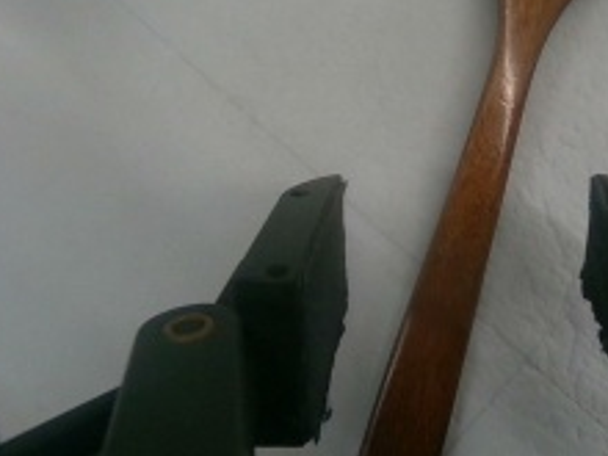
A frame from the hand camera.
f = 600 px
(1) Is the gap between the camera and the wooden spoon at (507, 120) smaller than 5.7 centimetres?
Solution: no
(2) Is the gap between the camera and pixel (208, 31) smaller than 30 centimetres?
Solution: yes
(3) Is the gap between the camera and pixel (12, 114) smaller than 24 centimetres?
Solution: yes
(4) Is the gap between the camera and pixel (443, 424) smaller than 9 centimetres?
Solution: no
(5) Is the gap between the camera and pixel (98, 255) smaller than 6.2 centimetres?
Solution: no
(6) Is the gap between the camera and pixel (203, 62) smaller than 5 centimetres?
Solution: no
